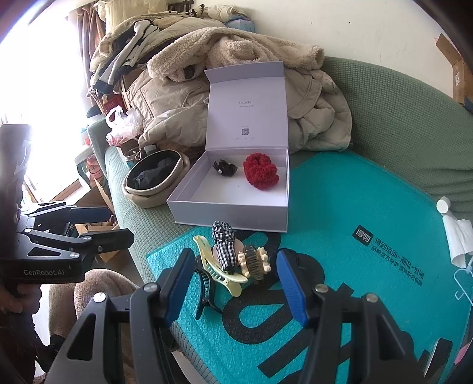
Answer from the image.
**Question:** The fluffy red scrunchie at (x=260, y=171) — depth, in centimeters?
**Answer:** 38.5 centimeters

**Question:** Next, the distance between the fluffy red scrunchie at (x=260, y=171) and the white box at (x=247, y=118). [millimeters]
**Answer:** 176 millimeters

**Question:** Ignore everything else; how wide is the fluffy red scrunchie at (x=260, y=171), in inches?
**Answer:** 2.8 inches

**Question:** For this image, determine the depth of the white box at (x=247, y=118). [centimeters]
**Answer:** 45.0 centimeters

